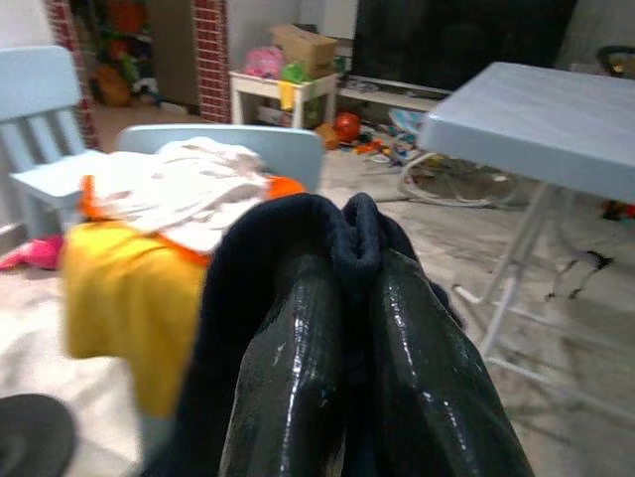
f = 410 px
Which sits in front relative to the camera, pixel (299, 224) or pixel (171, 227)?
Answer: pixel (299, 224)
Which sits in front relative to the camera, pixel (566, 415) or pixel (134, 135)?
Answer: pixel (134, 135)
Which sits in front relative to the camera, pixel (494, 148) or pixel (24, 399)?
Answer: pixel (494, 148)
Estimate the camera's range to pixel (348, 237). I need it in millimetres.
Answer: around 80 mm
